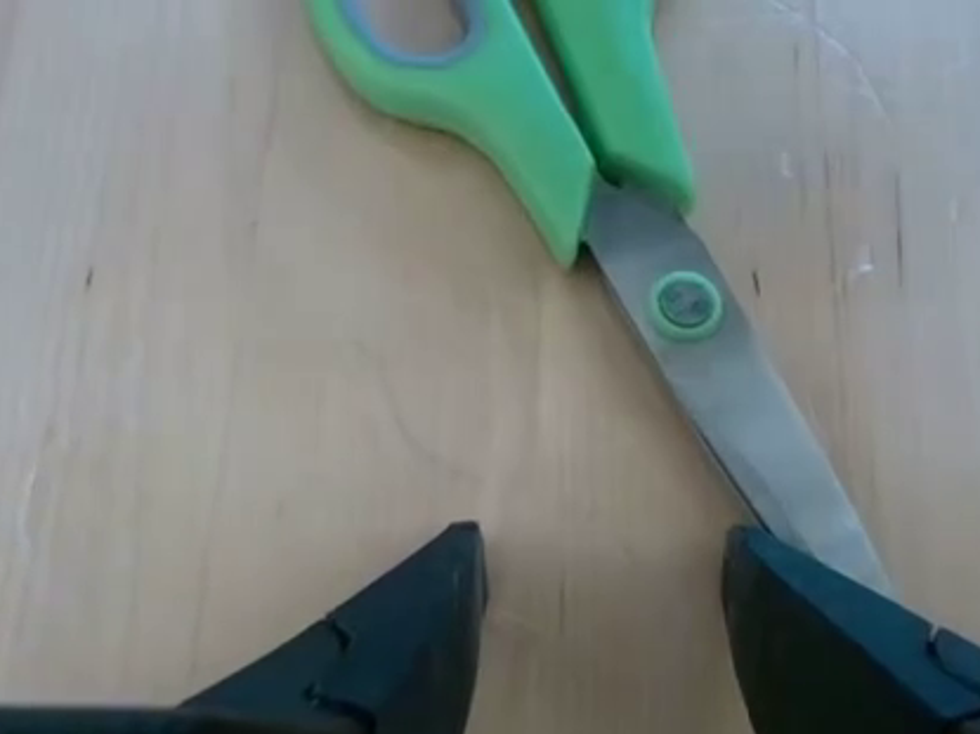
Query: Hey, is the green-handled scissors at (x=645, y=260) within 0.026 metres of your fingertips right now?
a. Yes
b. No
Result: b
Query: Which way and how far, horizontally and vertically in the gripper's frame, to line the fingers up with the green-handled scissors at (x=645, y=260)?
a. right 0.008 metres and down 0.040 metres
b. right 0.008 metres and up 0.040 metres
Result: b
